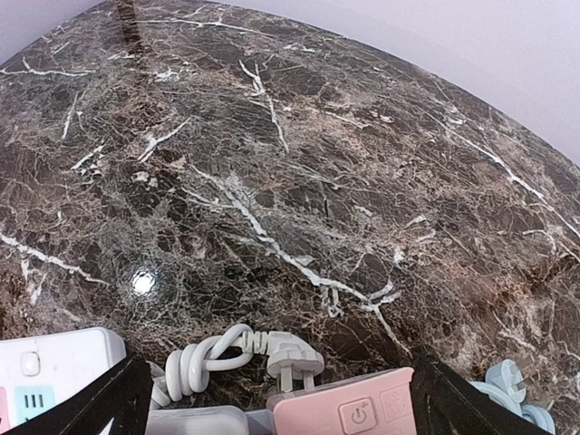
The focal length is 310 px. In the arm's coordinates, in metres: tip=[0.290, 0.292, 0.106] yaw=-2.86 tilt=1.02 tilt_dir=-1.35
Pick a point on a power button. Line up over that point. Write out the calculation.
Power button: at (349, 408)
Spot straight below the gripper: (269, 385)
Error right in the picture: about 0.026 m
Error up in the picture: about -0.013 m
Picture right, in the arm's axes = (cos(yaw), sin(yaw)) = (cos(-2.86), sin(-2.86)) = (-0.961, -0.278)
Picture up, in the arm's axes = (-sin(yaw), cos(yaw)) = (0.278, -0.961)
Move = error right * picture right + error up * picture up = 0.026 * (-0.961, -0.278) + (-0.013) * (0.278, -0.961) = (-0.029, 0.005) m
Goal = tip + move = (0.290, 0.292) + (-0.029, 0.005) = (0.261, 0.297) m
Length of the move = sqrt((-0.029)^2 + 0.005^2) = 0.029 m
Lined up before the move (within 0.02 m)? 0.029 >= 0.02, so no
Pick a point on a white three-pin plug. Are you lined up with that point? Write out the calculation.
White three-pin plug: at (294, 358)
Spot straight below the gripper: (269, 385)
Error right in the picture: about 0.013 m
Error up in the picture: about 0.014 m
Picture right, in the arm's axes = (cos(yaw), sin(yaw)) = (cos(-2.86), sin(-2.86)) = (-0.961, -0.278)
Picture up, in the arm's axes = (-sin(yaw), cos(yaw)) = (0.278, -0.961)
Move = error right * picture right + error up * picture up = 0.013 * (-0.961, -0.278) + 0.014 * (0.278, -0.961) = (-0.009, -0.017) m
Goal = tip + move = (0.290, 0.292) + (-0.009, -0.017) = (0.281, 0.275) m
Length of the move = sqrt((-0.009)^2 + (-0.017)^2) = 0.019 m
Lined up (within 0.02 m)? 0.019 < 0.02, so yes
